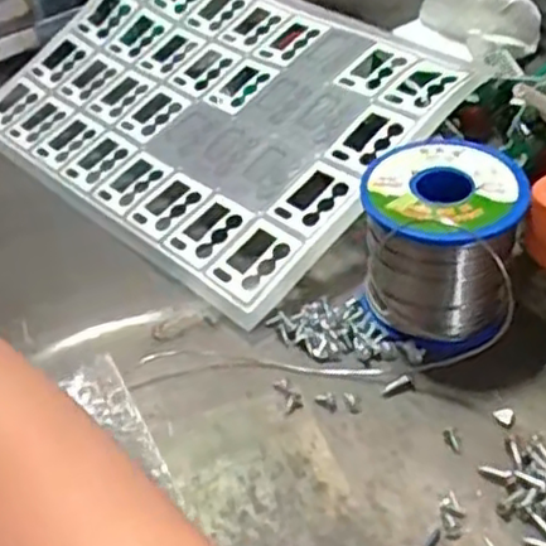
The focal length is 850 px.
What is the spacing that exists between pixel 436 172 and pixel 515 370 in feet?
0.284

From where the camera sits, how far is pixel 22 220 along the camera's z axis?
0.437 m

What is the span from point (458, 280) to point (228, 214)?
11.8cm

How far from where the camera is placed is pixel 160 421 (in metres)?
0.340

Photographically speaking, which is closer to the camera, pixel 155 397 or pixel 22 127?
pixel 155 397

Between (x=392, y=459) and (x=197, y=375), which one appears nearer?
(x=392, y=459)

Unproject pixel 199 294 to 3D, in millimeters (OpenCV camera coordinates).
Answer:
(-33, 10, 386)

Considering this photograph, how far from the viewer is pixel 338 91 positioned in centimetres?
43.6

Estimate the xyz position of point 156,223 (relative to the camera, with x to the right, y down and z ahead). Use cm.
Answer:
(-5.8, -2.5, 42.1)

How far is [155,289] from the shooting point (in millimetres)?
387

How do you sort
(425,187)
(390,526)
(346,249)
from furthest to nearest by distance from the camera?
(346,249), (425,187), (390,526)

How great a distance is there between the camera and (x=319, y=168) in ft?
1.346

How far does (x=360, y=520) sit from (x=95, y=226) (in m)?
0.204

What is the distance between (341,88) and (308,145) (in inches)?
1.55

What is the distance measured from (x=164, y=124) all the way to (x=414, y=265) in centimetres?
19.2

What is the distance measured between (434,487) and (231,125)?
0.219 metres

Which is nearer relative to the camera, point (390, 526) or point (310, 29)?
point (390, 526)

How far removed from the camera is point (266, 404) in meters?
0.345

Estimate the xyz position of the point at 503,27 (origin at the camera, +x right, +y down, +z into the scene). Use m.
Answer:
(0.146, -0.156, 0.537)

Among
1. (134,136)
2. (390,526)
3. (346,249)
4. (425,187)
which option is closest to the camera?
(390,526)

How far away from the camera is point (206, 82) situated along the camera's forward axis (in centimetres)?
47.7

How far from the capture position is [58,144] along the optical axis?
0.483m

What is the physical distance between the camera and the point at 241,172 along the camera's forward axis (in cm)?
42.2
